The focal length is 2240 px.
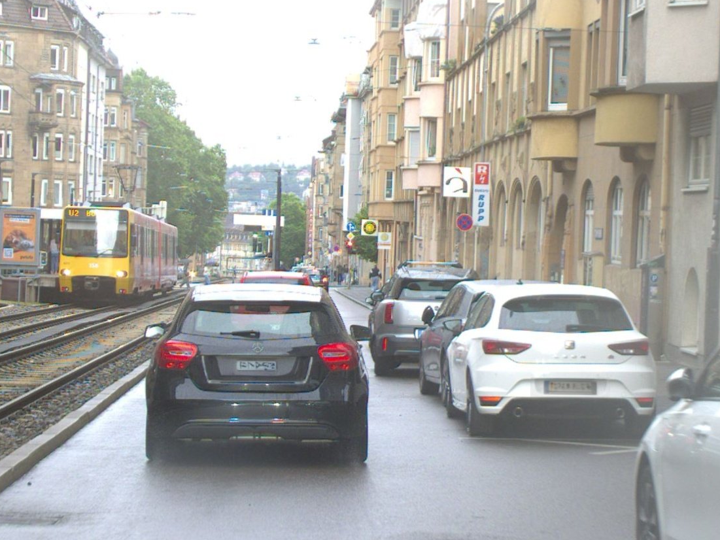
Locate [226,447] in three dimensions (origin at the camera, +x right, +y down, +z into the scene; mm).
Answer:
(-1029, 1360, 17264)

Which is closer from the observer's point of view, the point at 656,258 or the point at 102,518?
the point at 102,518

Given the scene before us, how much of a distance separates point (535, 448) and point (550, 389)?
549mm

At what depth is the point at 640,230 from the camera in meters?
43.9

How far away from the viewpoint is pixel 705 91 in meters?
36.2

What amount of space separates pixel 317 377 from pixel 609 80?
32.3 m

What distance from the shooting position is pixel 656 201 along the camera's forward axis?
4144cm

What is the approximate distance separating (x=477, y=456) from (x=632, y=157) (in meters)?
26.3

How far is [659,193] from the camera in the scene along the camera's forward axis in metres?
41.4

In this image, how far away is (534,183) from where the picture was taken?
6176 cm

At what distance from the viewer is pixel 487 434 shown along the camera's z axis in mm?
20943

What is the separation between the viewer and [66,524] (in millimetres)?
13464

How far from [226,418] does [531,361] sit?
4545 mm

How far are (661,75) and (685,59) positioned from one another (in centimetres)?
94

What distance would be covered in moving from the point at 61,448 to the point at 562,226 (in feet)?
132

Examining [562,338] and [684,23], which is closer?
[562,338]

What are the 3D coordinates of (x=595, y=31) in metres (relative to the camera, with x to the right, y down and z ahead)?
(5.13, -5.18, 49.17)

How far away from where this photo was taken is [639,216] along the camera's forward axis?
44.2m

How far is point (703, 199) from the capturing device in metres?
36.0

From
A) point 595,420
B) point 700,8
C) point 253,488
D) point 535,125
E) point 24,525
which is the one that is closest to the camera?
point 24,525

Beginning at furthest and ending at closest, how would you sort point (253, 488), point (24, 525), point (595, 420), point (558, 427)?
point (558, 427)
point (595, 420)
point (253, 488)
point (24, 525)

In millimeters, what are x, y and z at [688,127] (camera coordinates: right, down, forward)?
(5439, -2353, 37393)
